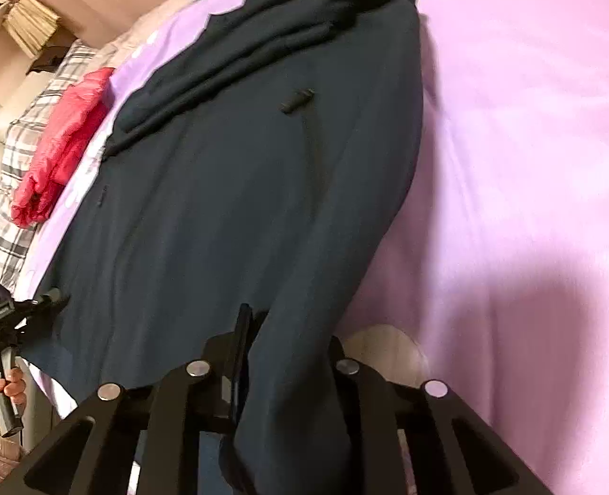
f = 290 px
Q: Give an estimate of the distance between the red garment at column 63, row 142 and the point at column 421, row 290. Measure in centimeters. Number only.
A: 92.1
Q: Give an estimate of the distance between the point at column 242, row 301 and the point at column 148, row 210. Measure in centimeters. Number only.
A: 15.8
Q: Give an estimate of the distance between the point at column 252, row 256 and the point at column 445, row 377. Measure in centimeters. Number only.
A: 11.9
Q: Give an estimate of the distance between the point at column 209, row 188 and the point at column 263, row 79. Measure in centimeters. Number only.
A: 12.7
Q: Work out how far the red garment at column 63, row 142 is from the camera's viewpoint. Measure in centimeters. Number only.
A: 58.2
